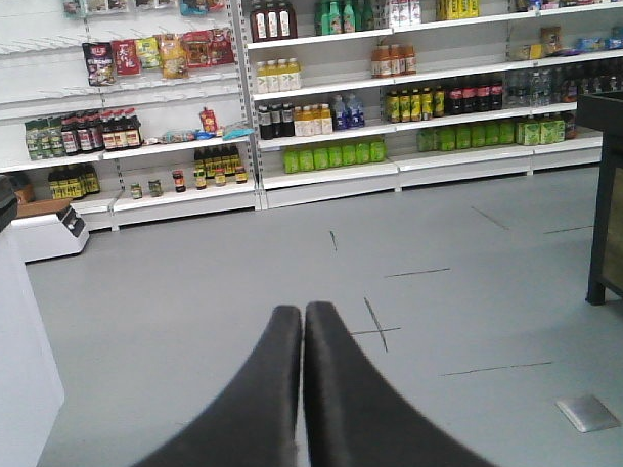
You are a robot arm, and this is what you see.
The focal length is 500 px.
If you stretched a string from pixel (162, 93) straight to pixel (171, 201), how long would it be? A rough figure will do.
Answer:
roughly 74 centimeters
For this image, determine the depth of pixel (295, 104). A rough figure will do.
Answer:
roughly 332 centimeters
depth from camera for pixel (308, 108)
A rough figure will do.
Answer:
roughly 318 centimeters
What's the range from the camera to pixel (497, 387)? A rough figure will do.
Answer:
roughly 149 centimeters
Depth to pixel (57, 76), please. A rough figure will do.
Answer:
roughly 314 centimeters
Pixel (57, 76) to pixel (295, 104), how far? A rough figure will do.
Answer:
roughly 150 centimeters
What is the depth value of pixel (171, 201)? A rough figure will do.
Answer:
roughly 311 centimeters
